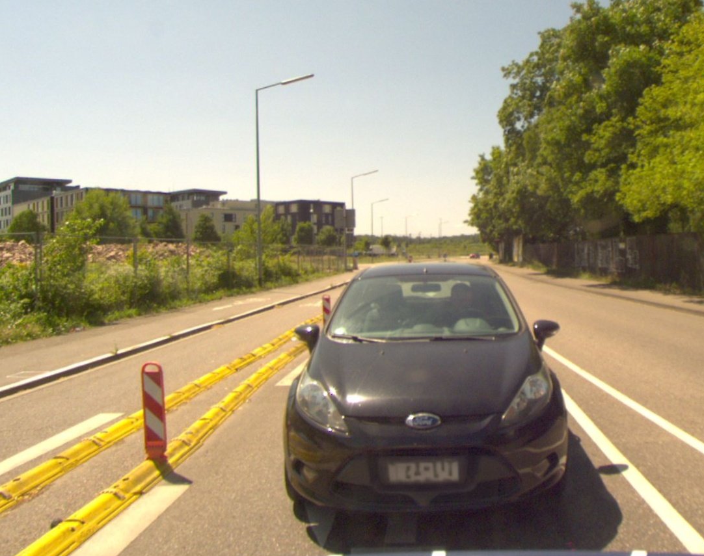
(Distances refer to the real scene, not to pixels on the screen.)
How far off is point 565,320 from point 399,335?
382 inches

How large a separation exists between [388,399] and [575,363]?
5850 millimetres

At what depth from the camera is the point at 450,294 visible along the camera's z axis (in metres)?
4.61

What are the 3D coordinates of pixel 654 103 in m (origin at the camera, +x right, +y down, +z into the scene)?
(10.17, -5.80, 18.24)

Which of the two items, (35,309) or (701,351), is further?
(35,309)

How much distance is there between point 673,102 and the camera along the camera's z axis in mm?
17549

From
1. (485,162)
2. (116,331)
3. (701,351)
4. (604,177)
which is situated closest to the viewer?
(701,351)

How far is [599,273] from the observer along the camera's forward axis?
27.7m

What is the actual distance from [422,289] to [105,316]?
1220cm

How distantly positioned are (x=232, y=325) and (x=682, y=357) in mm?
10059

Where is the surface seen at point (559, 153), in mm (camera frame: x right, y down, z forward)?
(8868, -5263, 23735)

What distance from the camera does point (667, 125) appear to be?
60.0 feet

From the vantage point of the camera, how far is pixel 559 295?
69.3ft

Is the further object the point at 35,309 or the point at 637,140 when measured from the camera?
the point at 637,140

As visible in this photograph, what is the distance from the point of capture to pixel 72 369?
9483 mm

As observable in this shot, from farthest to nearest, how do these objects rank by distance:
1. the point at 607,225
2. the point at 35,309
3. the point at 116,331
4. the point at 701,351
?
1. the point at 607,225
2. the point at 116,331
3. the point at 35,309
4. the point at 701,351

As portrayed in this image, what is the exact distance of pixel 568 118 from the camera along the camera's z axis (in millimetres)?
27732

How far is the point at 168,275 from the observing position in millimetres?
19060

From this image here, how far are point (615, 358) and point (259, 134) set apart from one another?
19429mm

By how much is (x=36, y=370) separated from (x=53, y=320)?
3752 mm

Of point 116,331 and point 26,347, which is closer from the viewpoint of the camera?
point 26,347

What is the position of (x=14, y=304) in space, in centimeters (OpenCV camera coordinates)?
(-647, 49, 1289)

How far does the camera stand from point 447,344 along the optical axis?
191 inches
